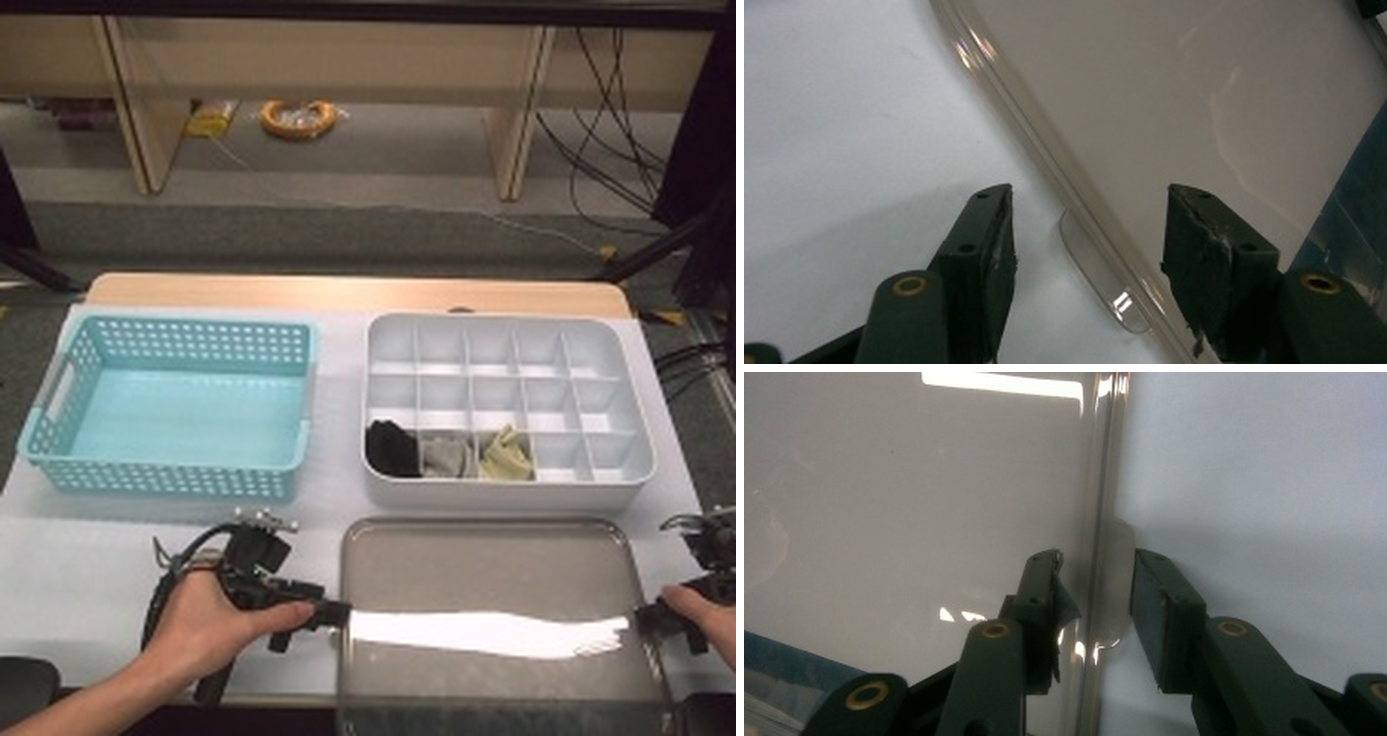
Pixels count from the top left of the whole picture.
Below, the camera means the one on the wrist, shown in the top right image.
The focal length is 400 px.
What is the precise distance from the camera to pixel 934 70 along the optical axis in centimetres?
11.1

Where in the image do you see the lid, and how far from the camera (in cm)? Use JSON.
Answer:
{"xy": [1184, 78], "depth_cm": 17.8}

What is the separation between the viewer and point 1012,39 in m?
0.129

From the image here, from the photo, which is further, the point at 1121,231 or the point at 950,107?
the point at 1121,231

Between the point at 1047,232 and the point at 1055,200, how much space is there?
10 millimetres

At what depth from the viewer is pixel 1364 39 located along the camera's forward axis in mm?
307

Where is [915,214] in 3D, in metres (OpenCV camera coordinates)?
(-0.037, 0.008, 0.099)

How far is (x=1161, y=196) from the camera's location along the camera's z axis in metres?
0.151

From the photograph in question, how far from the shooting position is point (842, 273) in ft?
0.286

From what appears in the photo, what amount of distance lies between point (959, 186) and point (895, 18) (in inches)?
1.95

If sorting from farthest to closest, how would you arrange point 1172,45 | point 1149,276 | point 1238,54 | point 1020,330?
point 1238,54 → point 1172,45 → point 1149,276 → point 1020,330

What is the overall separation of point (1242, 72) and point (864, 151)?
0.606 ft

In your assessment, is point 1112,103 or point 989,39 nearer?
point 989,39

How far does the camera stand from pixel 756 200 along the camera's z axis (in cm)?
8.2

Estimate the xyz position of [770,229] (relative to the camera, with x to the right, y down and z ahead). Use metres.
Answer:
(-0.062, 0.010, 0.083)

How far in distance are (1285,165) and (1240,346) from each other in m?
0.164

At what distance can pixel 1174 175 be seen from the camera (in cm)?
16.1

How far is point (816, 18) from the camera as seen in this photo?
98mm
